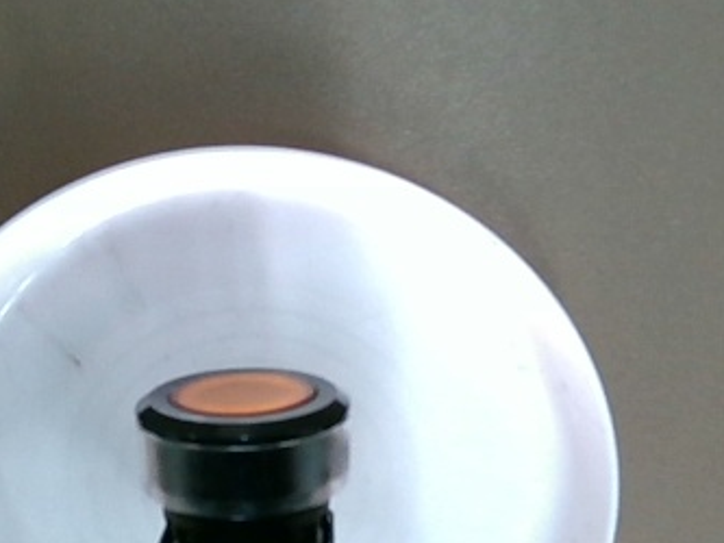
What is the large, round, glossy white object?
It is a white dish, such as a plate or shallow bowl.
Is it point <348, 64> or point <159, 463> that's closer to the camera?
point <159, 463>
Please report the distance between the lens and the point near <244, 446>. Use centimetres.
12.4
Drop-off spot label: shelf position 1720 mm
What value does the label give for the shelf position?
1720 mm
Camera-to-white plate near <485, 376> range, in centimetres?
21.5
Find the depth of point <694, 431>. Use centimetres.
23.0
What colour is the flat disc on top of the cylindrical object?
The disc is orange.
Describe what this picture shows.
A black cylindrical object with an orange disc on its top is seen in front of a round white dish on a plain grey-brown surface.
